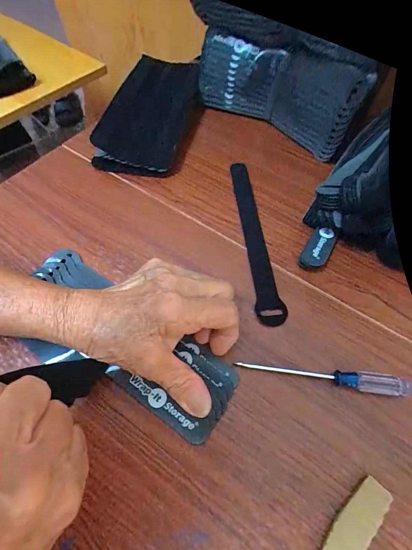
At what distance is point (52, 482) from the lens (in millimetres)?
115

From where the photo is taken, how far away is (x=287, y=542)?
0.579ft

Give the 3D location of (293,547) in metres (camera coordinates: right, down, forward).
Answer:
(0.052, 0.162, 0.175)

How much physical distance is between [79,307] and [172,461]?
0.396 feet

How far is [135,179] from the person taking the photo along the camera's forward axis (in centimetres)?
32.9

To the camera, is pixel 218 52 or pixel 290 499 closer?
pixel 290 499

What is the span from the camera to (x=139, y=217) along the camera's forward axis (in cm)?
30.7

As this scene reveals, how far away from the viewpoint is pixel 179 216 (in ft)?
0.997

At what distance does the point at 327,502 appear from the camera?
186 mm

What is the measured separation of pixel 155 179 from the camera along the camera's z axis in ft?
1.083

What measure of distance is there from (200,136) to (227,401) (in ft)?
1.116

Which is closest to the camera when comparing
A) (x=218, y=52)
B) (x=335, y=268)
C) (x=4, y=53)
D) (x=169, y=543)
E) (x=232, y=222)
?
(x=169, y=543)

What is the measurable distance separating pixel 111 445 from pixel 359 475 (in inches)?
6.56

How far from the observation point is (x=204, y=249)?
28.2cm

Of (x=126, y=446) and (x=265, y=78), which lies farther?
(x=265, y=78)

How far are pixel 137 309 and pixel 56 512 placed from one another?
4.15 inches

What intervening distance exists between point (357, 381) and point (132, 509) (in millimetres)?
176

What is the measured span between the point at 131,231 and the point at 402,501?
297mm

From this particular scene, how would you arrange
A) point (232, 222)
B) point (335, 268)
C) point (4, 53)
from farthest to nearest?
point (4, 53)
point (232, 222)
point (335, 268)

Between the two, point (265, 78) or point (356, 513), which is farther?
point (265, 78)

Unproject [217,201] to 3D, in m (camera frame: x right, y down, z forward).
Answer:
(0.012, -0.077, 0.310)

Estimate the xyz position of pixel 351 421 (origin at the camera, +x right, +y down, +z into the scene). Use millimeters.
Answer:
(104, 104, 209)

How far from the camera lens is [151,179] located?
1.081ft
